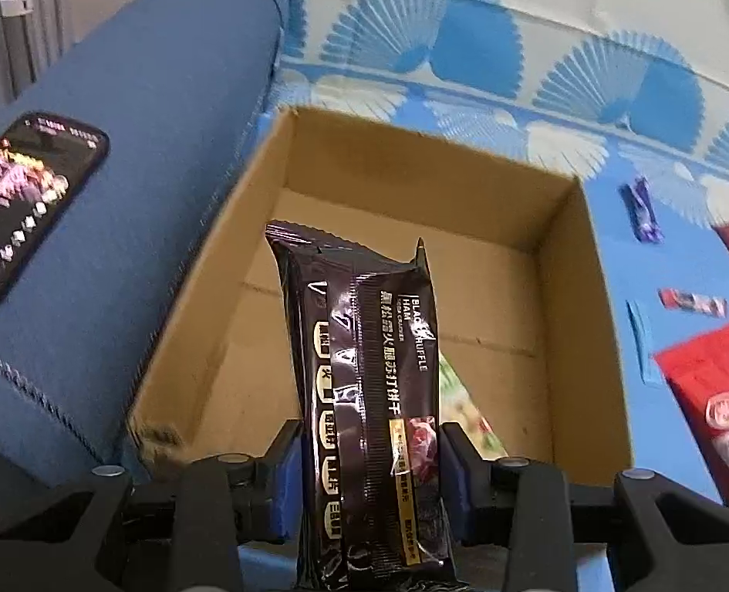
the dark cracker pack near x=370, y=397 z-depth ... 6 in
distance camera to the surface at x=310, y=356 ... 6 in
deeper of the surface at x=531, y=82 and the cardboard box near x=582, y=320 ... the surface at x=531, y=82
